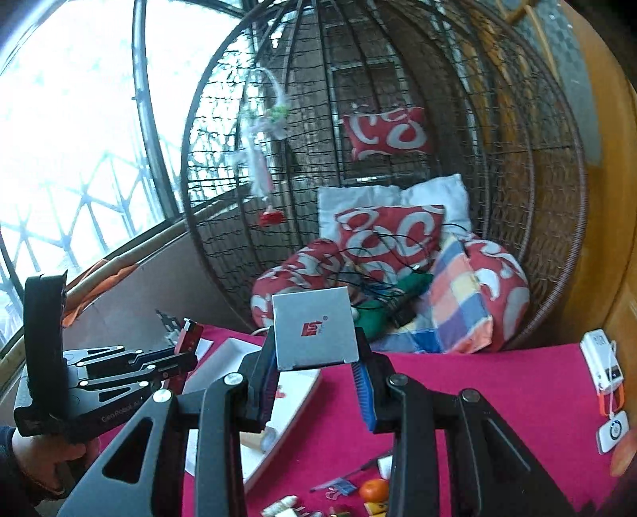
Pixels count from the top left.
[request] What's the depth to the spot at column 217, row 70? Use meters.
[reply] 0.425
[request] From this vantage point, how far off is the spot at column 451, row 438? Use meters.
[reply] 0.055
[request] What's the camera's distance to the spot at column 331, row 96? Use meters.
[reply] 0.709
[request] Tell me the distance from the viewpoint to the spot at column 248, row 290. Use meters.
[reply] 0.678
